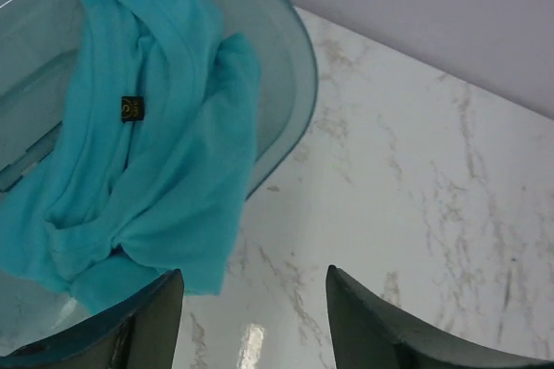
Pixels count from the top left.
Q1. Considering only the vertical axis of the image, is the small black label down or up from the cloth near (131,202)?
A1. up

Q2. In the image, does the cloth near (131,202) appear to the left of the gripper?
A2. yes

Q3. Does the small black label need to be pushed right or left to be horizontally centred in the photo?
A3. right

